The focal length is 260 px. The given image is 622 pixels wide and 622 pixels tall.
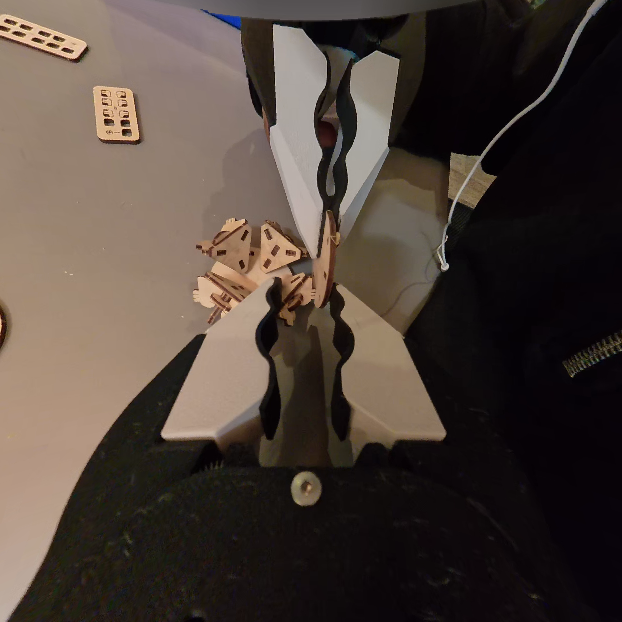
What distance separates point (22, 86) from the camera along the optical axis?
0.580 feet

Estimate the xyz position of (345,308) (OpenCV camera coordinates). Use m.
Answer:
(0.014, -0.001, 0.111)

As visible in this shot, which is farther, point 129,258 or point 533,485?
point 129,258

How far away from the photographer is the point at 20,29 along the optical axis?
19.0 cm

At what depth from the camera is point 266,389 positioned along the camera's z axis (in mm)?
75

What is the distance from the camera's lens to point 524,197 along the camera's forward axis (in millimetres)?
169

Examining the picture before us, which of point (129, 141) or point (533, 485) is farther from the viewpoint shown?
point (129, 141)

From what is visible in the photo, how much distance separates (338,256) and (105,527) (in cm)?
18.2

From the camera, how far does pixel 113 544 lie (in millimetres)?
43

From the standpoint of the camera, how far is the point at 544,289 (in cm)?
14.1

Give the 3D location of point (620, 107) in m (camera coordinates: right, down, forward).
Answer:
(0.145, -0.095, 0.122)

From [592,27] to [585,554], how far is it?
0.281 m

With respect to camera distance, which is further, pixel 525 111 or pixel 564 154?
pixel 525 111

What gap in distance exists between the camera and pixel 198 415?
0.068 metres

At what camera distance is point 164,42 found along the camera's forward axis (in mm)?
233

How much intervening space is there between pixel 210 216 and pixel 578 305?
215mm

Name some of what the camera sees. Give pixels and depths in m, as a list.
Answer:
- small tabbed wooden bracket (293, 298): 0.152 m

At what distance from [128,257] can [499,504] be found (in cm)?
19.2
